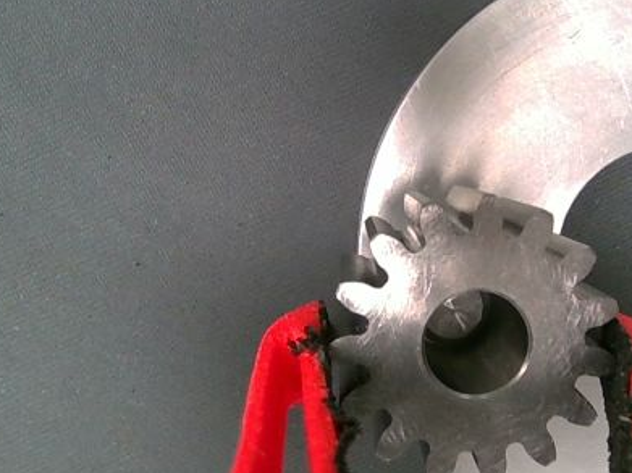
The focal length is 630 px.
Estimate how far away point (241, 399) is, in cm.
13.7
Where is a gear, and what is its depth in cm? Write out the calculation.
Pixel: (472, 349)
Edges: (464, 450), (486, 194)
Apparent size = sqrt((486 - 464)^2 + (450 - 194)^2) = 257 px
Physical size: about 3.7 cm
Depth = focal length * physical size / apparent size = 630 * 3.7 / 257 = 9.1 cm
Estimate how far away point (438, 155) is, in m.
0.130
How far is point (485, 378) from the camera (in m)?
0.093
